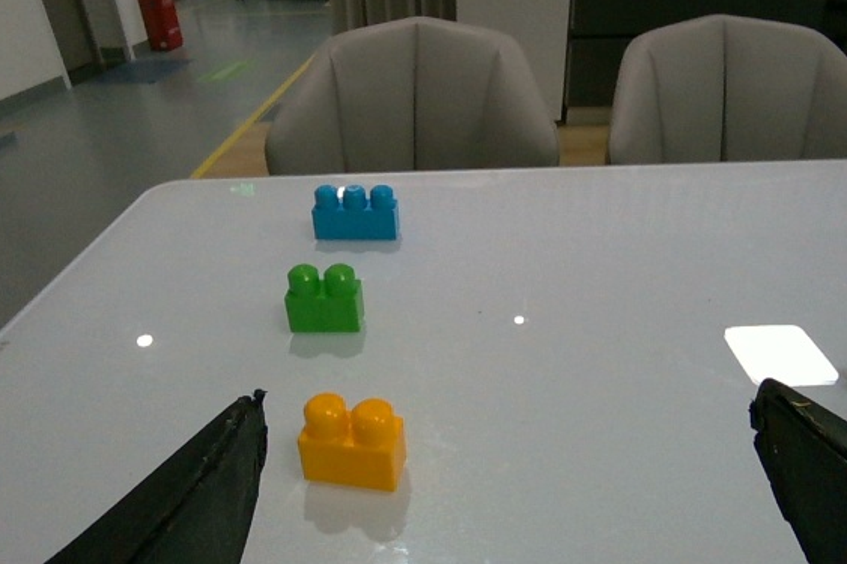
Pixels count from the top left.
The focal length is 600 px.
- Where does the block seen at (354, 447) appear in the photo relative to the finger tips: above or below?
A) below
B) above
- A
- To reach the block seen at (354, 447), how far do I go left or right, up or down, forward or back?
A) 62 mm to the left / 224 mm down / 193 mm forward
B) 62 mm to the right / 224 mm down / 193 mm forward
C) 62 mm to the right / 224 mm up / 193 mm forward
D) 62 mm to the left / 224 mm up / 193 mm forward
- A
